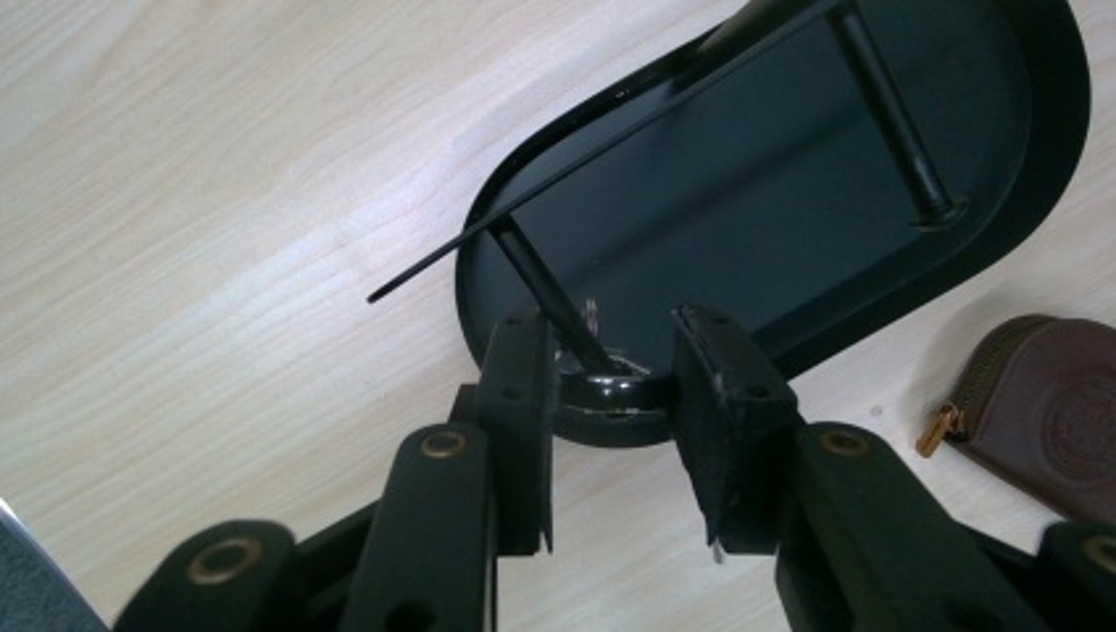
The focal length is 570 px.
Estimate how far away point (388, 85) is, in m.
0.265
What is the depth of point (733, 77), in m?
0.266
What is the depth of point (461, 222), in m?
0.276
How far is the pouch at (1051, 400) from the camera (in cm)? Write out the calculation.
True size ≈ 8.4 cm
Endpoints: (1015, 483), (1087, 319)
Apparent size = √((1087 - 1015)² + (483 - 319)²) = 179 px
Distance from the camera = focal length · true size / apparent size = 570 · 8.4 / 179 = 26.7 cm
